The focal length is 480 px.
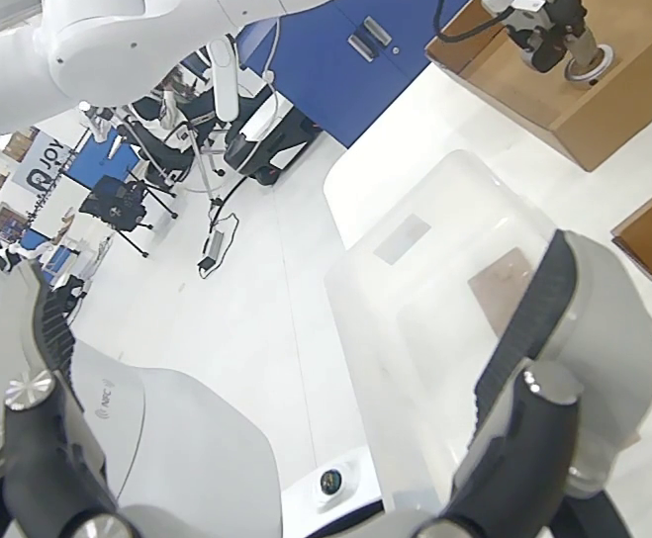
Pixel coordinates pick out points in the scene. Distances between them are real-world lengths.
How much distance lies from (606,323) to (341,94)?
154.6cm

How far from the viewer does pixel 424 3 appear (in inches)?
56.48

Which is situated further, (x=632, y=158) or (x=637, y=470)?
(x=632, y=158)

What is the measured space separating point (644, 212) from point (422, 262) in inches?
9.41

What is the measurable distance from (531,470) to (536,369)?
1.7 cm

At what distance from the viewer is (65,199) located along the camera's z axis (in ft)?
13.569

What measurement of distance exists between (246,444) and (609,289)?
447mm

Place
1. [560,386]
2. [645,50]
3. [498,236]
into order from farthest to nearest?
[498,236] → [645,50] → [560,386]

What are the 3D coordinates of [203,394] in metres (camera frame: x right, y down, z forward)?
(-0.120, 0.126, 0.481)

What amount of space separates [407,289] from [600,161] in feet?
0.717

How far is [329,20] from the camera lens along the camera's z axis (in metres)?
1.368

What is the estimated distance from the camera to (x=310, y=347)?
69.06 inches

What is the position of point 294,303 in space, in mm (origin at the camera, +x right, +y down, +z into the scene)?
(-110, 132, 1962)

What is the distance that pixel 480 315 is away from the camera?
46.8cm

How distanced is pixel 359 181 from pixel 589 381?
653mm

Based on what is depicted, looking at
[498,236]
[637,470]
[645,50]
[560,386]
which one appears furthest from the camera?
[498,236]

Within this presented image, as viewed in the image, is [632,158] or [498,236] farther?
[498,236]

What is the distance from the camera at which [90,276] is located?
4.185m

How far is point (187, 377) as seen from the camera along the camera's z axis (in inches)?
19.38

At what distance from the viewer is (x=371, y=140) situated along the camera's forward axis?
75.4cm

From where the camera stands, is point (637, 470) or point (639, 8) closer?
point (637, 470)

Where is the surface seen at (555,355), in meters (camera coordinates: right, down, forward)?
(0.039, 0.014, 0.087)

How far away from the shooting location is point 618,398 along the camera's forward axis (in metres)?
0.086
